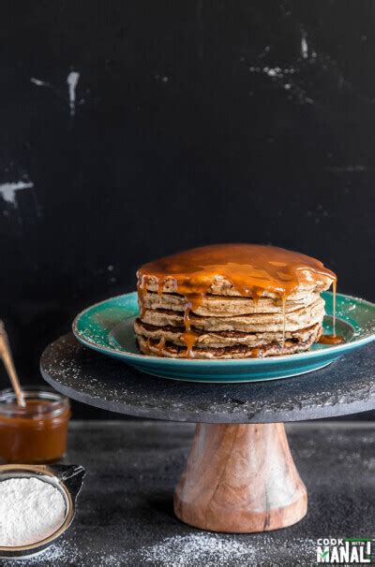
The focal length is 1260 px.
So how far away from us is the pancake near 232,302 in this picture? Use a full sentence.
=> Along the camera's viewing axis, the pancake near 232,302 is 89.0 centimetres out.
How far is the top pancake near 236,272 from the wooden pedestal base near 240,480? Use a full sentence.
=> The top pancake near 236,272 and the wooden pedestal base near 240,480 sit about 17.3 centimetres from each other.
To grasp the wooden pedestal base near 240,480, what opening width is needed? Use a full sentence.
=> The span of the wooden pedestal base near 240,480 from edge to edge is 9.3 centimetres.
